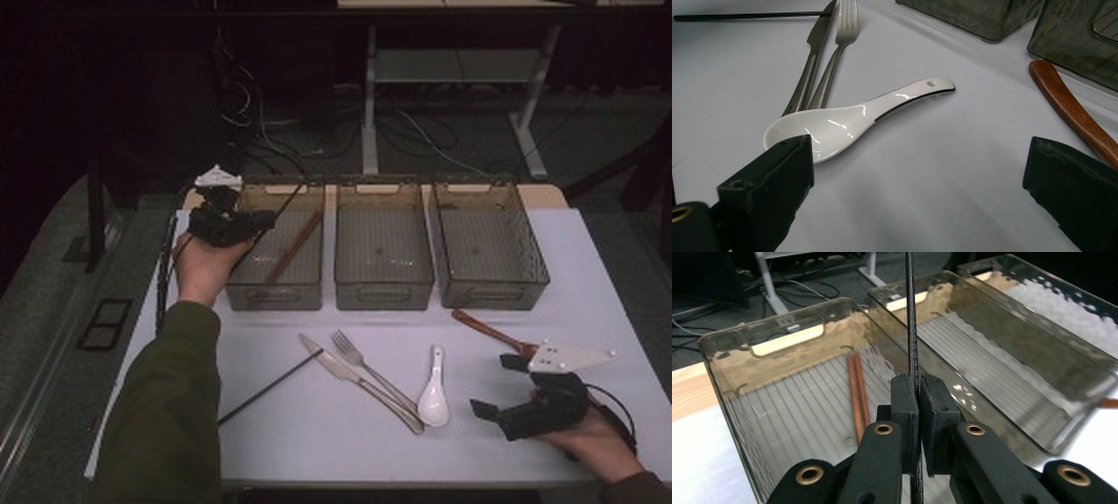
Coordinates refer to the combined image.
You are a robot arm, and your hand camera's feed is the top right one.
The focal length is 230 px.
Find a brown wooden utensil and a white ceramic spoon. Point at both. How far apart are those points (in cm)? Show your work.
Brown wooden utensil: at (1071, 112), depth ≈ 14.2 cm
White ceramic spoon: at (846, 119), depth ≈ 15.2 cm
Gap across the image ≈ 14.4 cm
Depth gap = 15.2 − 14.2 = 1.0 cm
Straight-line distance = √(gap across the image² + depth gap²) = √(14.4² + 1.0²) = 14.4 cm
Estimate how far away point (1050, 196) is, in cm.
7.3
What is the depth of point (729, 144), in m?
0.166
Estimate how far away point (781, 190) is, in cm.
6.4
